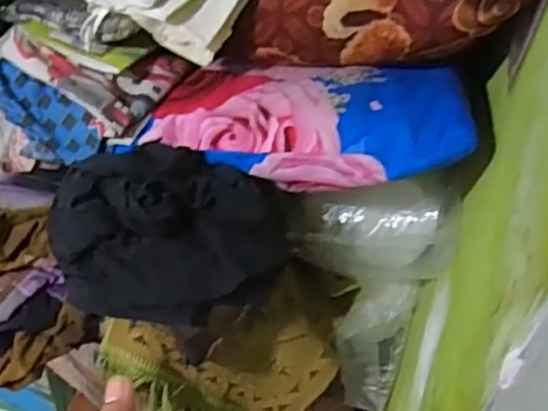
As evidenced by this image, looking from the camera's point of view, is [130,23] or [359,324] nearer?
[130,23]

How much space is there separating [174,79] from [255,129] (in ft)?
0.432

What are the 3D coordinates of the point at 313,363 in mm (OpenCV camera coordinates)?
(53, 214, 935)

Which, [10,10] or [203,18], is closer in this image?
[203,18]

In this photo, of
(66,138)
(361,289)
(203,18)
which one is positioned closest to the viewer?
(203,18)

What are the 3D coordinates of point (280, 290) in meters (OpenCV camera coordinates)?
(0.007, 0.109, 0.885)

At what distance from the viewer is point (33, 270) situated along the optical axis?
2.690 ft

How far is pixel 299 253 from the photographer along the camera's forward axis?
93.7cm

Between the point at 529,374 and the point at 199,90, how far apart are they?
50.3 centimetres

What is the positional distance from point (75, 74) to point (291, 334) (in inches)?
16.69

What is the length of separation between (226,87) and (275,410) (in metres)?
0.440

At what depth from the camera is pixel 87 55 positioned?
0.800 meters

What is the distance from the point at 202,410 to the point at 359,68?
457mm

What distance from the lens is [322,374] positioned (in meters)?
0.947

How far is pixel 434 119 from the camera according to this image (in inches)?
28.52

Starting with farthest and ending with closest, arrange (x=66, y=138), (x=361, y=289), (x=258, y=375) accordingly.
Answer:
1. (x=361, y=289)
2. (x=258, y=375)
3. (x=66, y=138)

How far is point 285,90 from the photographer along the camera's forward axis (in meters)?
0.773

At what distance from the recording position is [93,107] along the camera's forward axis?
76.5cm

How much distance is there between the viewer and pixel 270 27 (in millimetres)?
773

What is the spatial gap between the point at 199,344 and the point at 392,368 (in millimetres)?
378

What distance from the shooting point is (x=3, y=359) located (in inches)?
33.03

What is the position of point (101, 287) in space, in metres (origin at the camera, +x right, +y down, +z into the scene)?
(-0.193, 0.091, 0.750)
